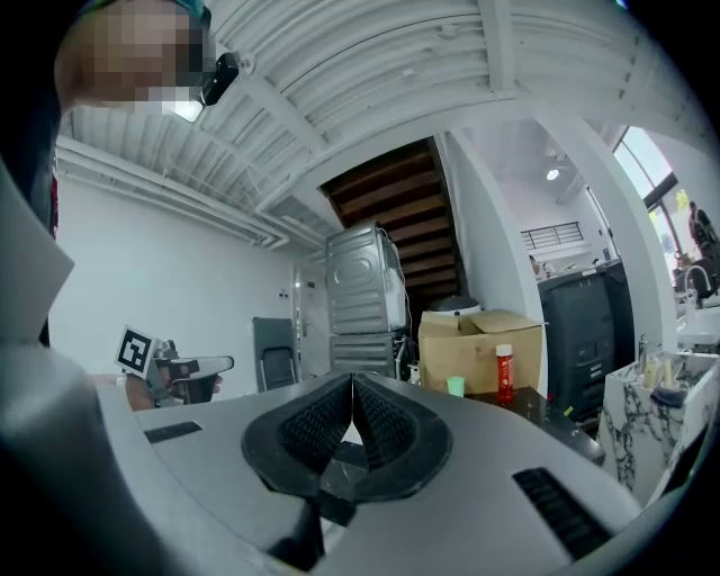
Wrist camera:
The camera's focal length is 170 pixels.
- depth of point (x=277, y=315) (m): 2.4
- point (x=384, y=262) or point (x=215, y=302) in front: point (x=384, y=262)
- extra depth of point (x=316, y=218) over point (x=318, y=151) (m): 1.1
- depth at point (x=369, y=352) (m): 1.1
- point (x=384, y=262) / point (x=277, y=315) distance (m): 1.9
- point (x=394, y=353) depth value (m): 1.0
